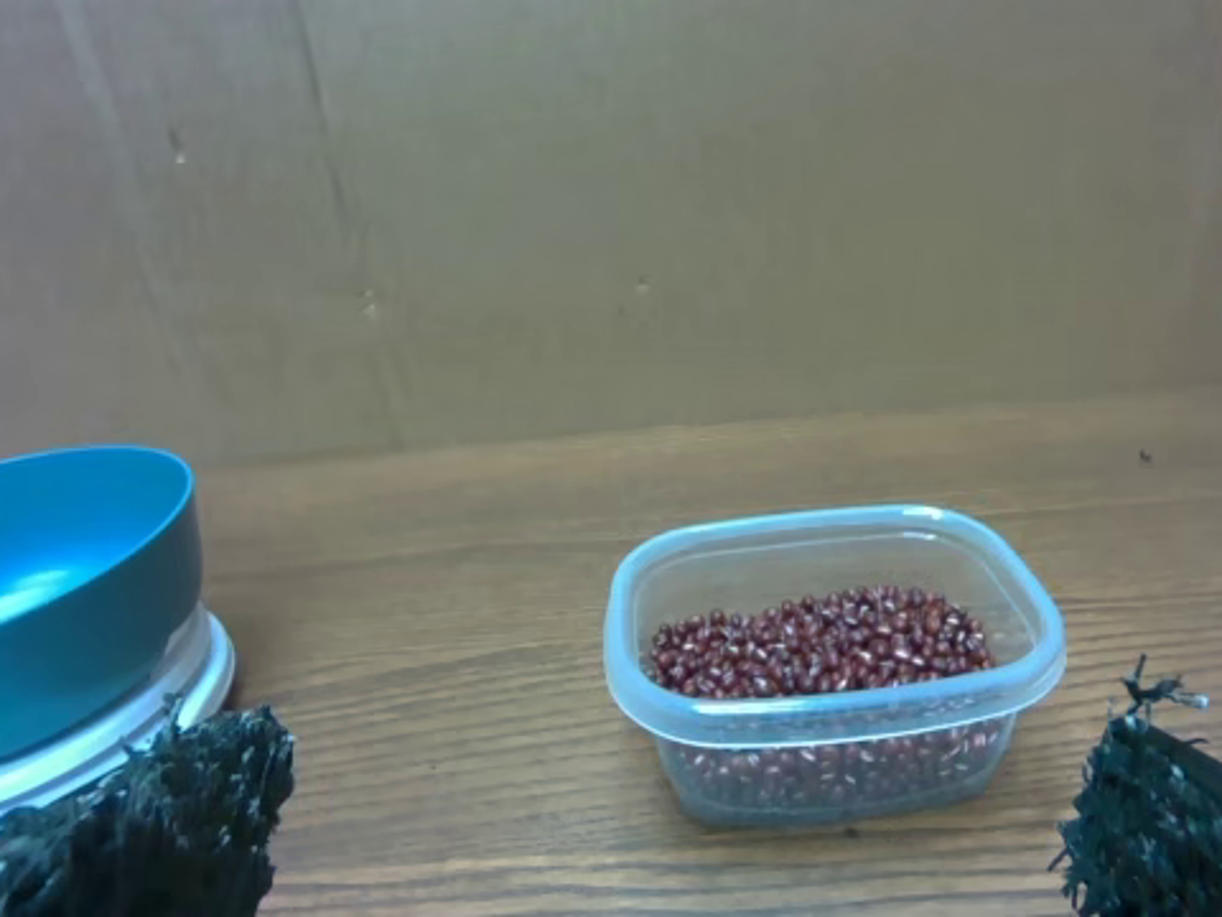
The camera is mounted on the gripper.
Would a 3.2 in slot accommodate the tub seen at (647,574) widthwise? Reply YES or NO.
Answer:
NO
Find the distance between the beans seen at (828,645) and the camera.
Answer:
32.6 cm
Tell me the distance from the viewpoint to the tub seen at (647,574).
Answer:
33.3 cm
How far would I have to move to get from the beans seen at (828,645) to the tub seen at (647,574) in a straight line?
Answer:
7.7 cm
